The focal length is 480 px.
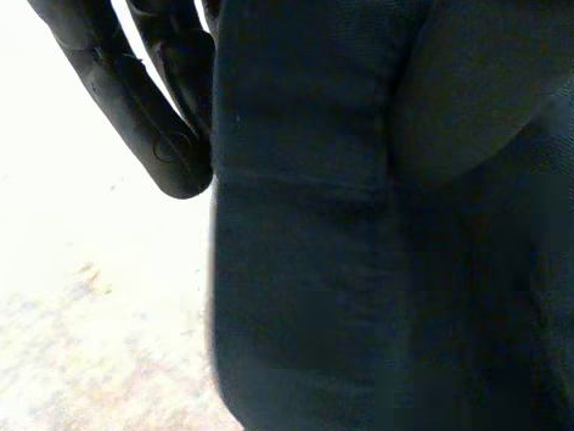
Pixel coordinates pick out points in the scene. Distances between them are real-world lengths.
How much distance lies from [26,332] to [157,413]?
21.0cm

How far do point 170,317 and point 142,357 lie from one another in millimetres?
66

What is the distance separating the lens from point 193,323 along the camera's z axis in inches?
27.80

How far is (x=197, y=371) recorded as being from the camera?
2.316ft

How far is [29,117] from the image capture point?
646 millimetres

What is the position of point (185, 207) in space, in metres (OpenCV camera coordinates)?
(-0.149, -0.012, 0.707)

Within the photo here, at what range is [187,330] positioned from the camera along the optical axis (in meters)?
0.704

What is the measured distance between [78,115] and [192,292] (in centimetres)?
29.9

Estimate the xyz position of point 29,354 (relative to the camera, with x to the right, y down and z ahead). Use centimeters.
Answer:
(-34.3, 18.6, 64.8)

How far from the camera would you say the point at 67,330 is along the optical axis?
0.661 m

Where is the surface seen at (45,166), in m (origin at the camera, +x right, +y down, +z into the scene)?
(-0.329, -0.067, 0.653)

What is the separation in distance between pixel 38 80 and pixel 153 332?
0.384 metres

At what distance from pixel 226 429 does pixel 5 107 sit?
0.548 m

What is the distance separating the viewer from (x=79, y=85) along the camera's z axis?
2.193 ft

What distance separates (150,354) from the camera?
0.689m

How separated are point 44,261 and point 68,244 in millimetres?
38

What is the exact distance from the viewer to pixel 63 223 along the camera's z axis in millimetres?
660

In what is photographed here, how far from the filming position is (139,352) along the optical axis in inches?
26.97
